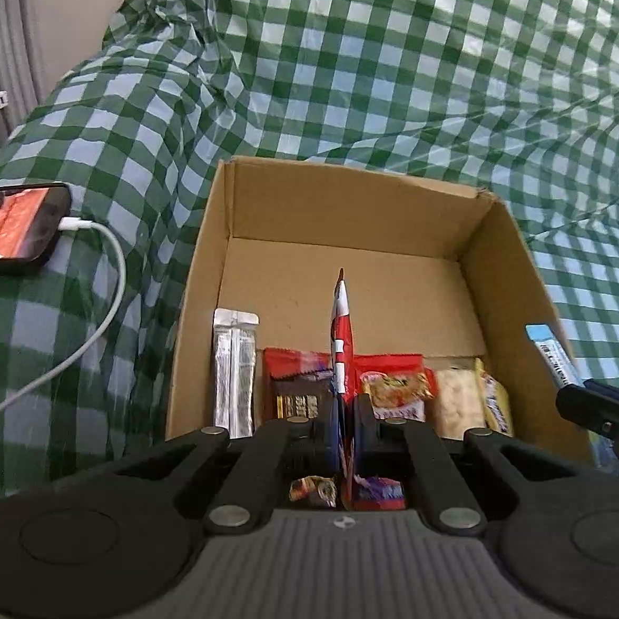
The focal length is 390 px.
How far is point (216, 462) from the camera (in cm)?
8.2
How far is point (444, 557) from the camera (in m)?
0.049
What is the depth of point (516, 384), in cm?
32.6
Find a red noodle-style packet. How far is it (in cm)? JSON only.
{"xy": [394, 385], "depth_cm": 31.0}
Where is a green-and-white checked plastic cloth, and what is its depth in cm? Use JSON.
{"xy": [410, 86], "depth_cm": 52.6}
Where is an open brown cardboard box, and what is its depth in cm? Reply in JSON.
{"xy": [511, 292], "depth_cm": 34.6}
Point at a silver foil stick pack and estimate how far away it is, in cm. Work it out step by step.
Position in the image: (234, 371)
Opposite edges: (213, 373), (255, 373)
Size in pixels = 255 − 213 = 42 px
Physical size ≈ 3.3 cm
Depth = focal length × physical size / size in pixels = 390 × 3.3 / 42 = 30.6 cm
